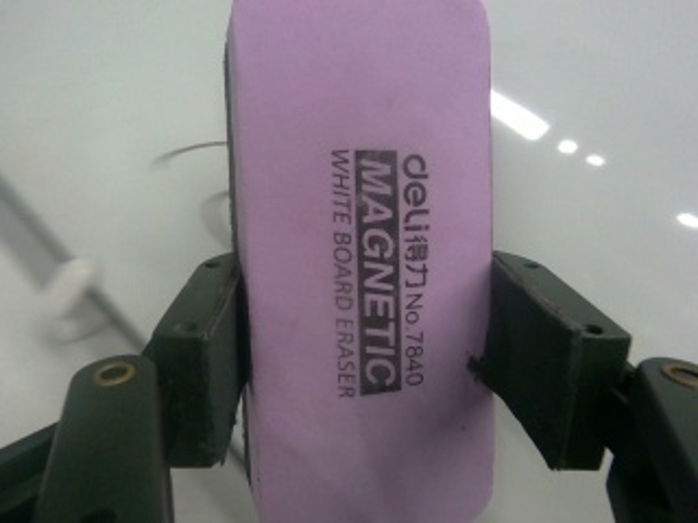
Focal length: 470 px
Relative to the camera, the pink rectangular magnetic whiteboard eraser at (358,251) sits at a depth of 8.6 centimeters.
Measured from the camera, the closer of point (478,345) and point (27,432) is point (478,345).
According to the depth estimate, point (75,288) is 15.2 centimeters from the camera.
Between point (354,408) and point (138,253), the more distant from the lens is point (138,253).
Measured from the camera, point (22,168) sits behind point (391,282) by 8.4 centimeters.
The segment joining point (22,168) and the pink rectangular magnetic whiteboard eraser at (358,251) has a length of 15.6 centimeters.
